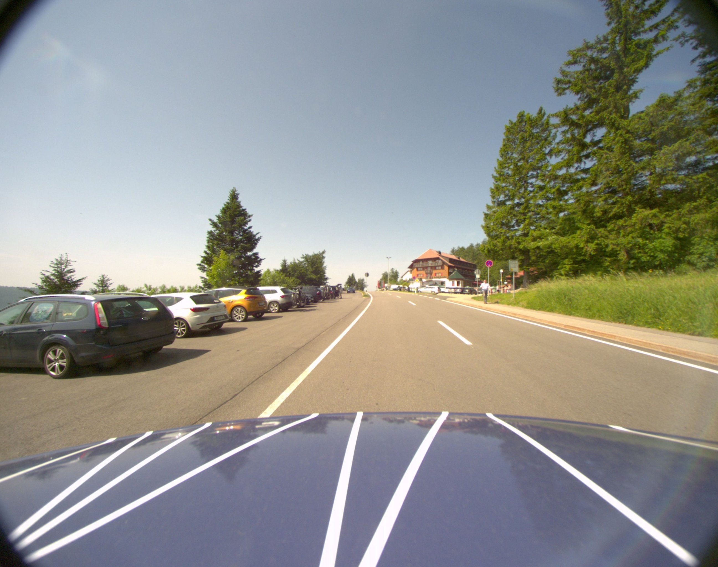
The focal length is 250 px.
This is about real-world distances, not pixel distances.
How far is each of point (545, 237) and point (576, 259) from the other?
2973mm

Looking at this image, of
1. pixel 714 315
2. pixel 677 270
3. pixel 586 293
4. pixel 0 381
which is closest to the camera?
pixel 0 381

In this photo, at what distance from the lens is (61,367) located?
14.4ft

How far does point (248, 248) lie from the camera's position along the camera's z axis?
78.5ft

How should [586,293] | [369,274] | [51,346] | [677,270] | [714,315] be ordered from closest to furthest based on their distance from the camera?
[51,346], [714,315], [586,293], [677,270], [369,274]

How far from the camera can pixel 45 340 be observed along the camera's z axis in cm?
451

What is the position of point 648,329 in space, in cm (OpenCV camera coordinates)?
(931, 139, 817)

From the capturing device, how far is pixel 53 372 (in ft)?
14.6

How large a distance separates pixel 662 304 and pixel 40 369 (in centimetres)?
1597

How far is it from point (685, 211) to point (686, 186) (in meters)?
3.31

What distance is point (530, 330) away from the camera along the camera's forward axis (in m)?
8.57

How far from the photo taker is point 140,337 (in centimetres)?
509

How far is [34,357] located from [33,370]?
327 millimetres

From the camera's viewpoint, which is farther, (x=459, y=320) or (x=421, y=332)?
(x=459, y=320)

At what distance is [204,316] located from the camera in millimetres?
8097

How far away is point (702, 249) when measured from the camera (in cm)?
1369

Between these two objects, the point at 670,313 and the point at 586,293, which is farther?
the point at 586,293

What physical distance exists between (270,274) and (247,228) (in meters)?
20.2

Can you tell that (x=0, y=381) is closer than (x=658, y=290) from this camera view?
Yes

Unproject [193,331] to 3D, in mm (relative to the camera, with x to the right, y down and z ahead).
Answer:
(-5172, 1400, 7807)

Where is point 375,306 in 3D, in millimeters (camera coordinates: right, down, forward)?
(1127, 1480, 18392)

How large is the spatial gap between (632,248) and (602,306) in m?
9.85

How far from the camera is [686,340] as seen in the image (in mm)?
6879
